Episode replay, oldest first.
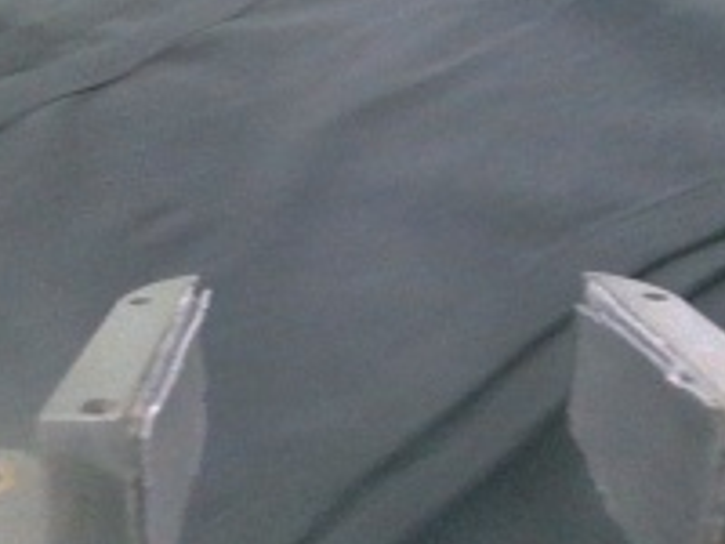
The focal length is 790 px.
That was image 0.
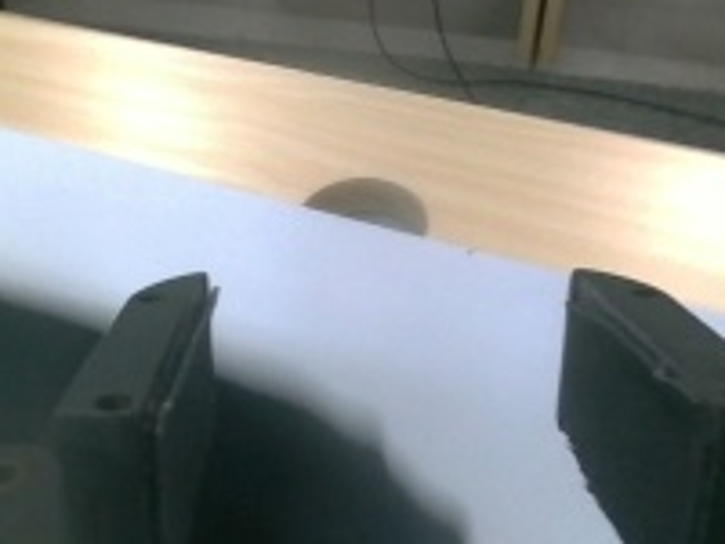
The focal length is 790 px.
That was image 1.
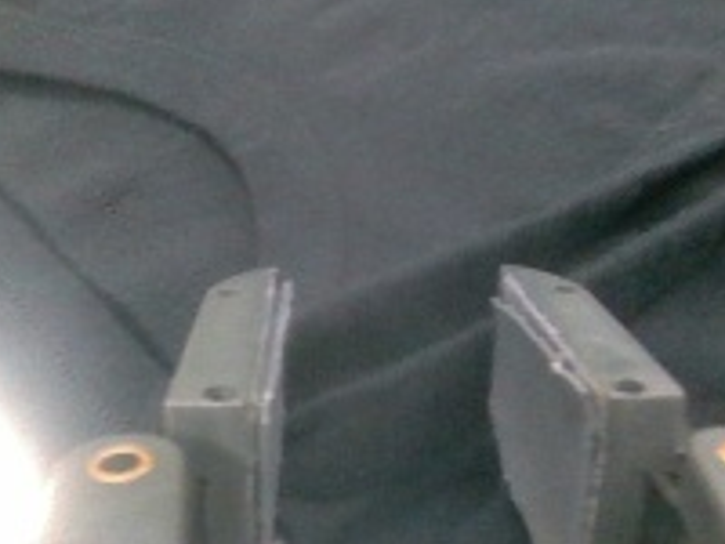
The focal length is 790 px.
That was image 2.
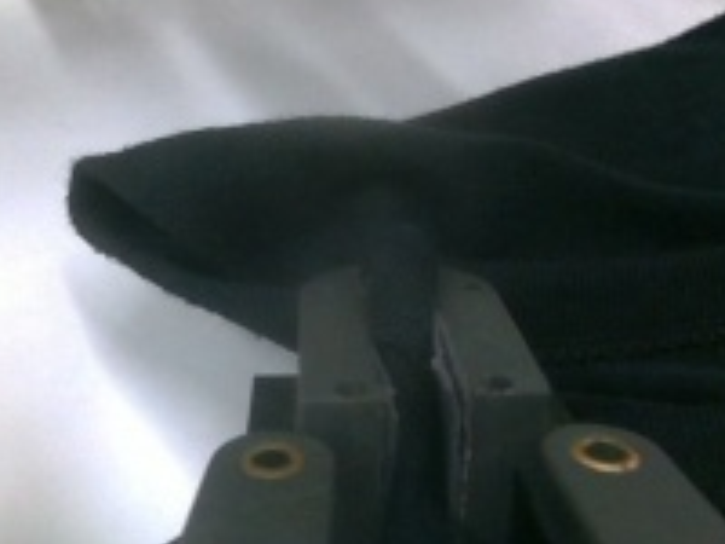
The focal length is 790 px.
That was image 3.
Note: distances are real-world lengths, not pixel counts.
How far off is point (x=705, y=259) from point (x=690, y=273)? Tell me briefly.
Around 0.005 metres, point to point.
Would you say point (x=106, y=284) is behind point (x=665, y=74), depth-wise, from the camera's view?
nope
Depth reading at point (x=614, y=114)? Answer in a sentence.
It's roughly 0.176 metres from the lens.
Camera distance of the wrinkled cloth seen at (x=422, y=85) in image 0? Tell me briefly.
0.247 metres, roughly.
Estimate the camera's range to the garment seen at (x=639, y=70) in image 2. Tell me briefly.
Close to 0.162 metres.
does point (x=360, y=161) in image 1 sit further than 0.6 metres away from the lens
nope
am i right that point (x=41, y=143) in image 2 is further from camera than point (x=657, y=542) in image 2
yep
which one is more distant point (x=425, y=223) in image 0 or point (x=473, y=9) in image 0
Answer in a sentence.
Point (x=473, y=9) in image 0, it's more distant.
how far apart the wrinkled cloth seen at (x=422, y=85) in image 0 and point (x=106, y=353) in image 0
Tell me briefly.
approx 0.185 metres
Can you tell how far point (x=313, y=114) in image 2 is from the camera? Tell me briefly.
0.165 metres or so.
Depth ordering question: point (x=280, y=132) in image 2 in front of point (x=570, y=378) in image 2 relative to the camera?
nope
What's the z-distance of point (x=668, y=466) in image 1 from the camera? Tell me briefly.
0.078 metres.
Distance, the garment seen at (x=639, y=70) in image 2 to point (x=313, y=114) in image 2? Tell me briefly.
0.066 metres or so.
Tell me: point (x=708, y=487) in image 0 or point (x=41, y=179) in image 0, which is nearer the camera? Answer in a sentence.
Point (x=708, y=487) in image 0 is in front.
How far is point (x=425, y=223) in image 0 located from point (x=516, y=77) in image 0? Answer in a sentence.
That's roughly 0.066 metres.
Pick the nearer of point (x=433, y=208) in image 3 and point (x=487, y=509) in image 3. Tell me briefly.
Point (x=487, y=509) in image 3, by the look of it.
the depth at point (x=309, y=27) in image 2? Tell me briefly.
Maybe 0.181 metres.
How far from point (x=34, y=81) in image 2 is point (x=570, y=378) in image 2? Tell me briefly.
Estimated: 0.147 metres.
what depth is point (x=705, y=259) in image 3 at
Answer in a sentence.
That's 0.147 metres.
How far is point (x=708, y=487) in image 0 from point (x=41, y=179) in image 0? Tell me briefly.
Straight line: 0.217 metres.
